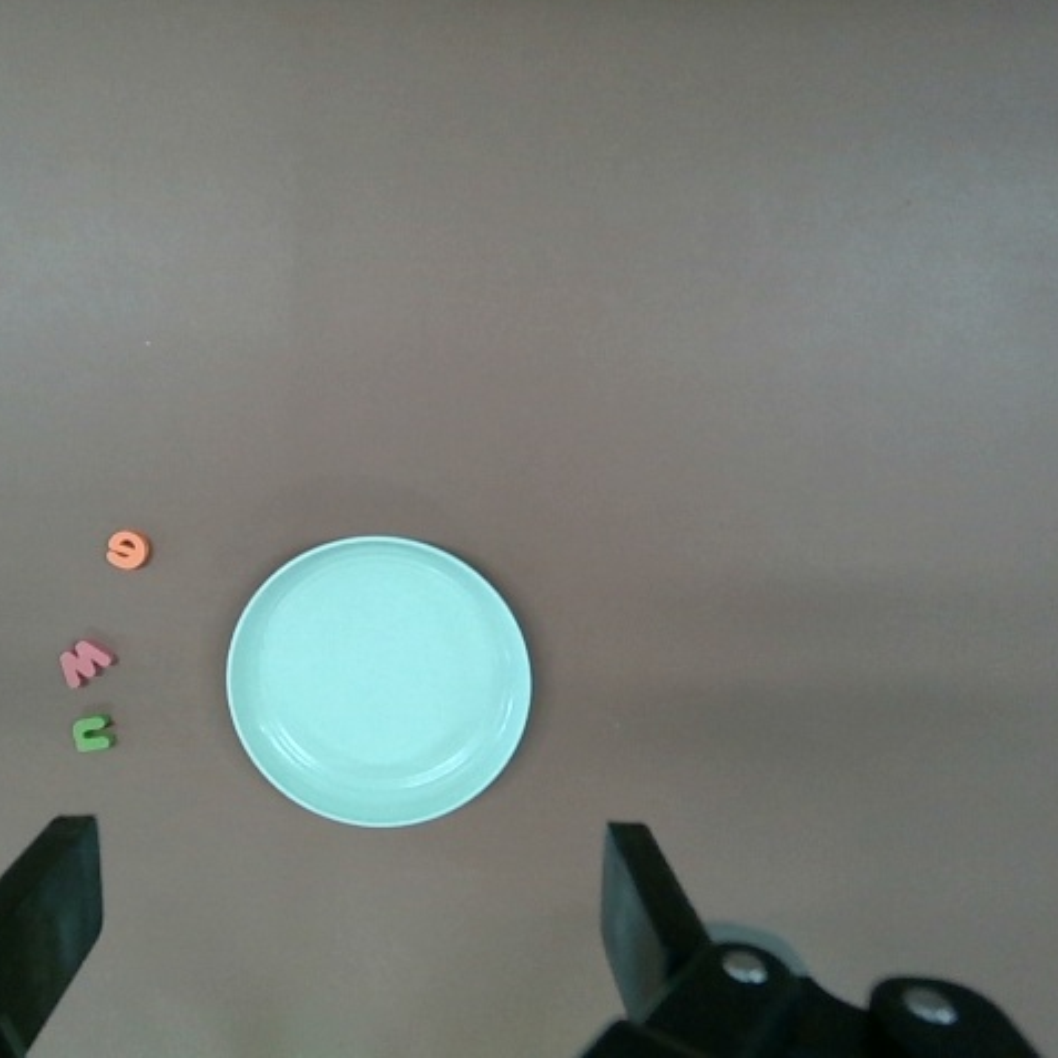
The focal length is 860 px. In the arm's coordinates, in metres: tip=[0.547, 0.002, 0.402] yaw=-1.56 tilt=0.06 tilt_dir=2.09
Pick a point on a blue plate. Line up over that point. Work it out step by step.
Blue plate: pixel (378, 657)
Spot straight below the gripper: (423, 531)
Gap right in the picture ≈ -0.031 m
Gap up in the picture ≈ -0.085 m
Picture right, in the arm's axes = (cos(yaw), sin(yaw)) = (cos(-1.56), sin(-1.56)) = (0.011, -1.000)
Picture up, in the arm's axes = (-sin(yaw), cos(yaw)) = (1.000, 0.011)
Move = gap right · picture right + gap up · picture up = -0.031 · (0.011, -1.000) + (-0.085) · (1.000, 0.011) = (-0.085, 0.030) m
Goal = tip + move = (0.547, 0.002) + (-0.085, 0.030) = (0.462, 0.032) m
Length of the move = √((-0.085)² + 0.030²) = 0.090 m
Lined up before moving (within 0.02 m)? 0.090 ≥ 0.02, so no
